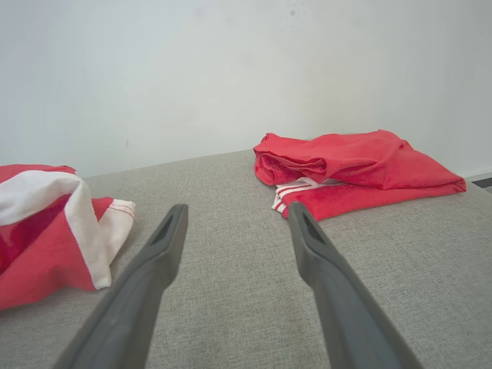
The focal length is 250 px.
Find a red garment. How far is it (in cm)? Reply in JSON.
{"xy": [345, 173], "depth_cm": 23.9}
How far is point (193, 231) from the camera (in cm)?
24.5
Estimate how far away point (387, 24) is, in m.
0.493
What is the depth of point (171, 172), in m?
0.371
